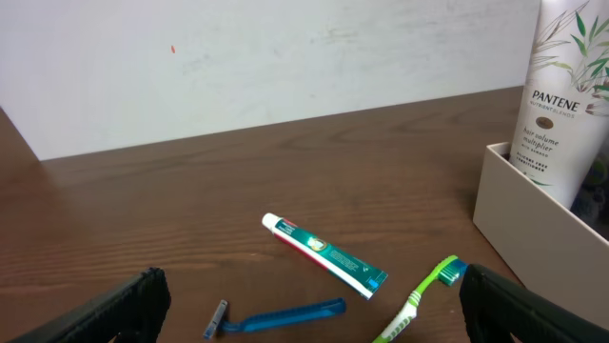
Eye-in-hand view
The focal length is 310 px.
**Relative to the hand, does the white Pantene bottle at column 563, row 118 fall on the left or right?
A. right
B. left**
A

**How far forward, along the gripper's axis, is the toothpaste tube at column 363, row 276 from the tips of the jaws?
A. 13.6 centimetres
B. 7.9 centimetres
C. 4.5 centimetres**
A

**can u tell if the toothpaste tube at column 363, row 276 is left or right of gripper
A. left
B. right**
B

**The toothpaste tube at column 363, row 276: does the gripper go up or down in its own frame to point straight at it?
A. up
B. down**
B

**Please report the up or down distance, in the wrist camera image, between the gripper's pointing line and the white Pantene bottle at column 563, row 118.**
1.3 centimetres up.

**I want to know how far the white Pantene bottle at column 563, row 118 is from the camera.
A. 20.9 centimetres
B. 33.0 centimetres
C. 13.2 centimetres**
A

